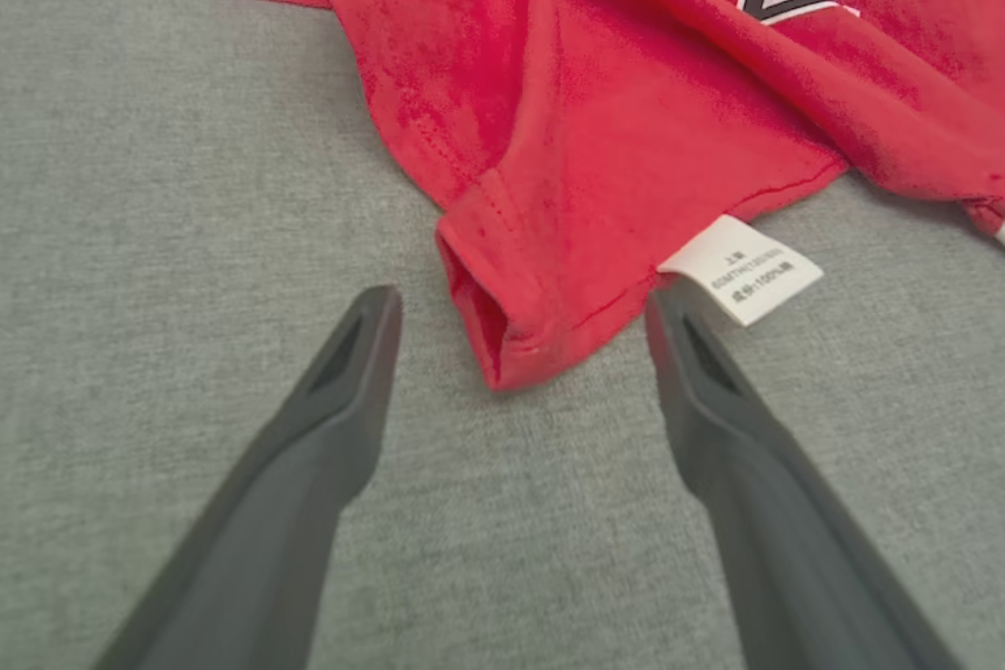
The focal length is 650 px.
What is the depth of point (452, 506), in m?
0.130
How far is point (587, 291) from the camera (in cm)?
15.7
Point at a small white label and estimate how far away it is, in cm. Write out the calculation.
Pixel: (743, 266)
Opposite edges: (693, 237), (786, 300)
Apparent size = √((786 - 693)² + (300 - 237)²) = 112 px
Real size ≈ 2.8 cm
Depth = focal length × real size / apparent size = 650 × 2.8 / 112 = 16.2 cm
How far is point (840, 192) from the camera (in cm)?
20.6
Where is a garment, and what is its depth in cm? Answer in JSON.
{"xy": [662, 31], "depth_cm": 23.5}
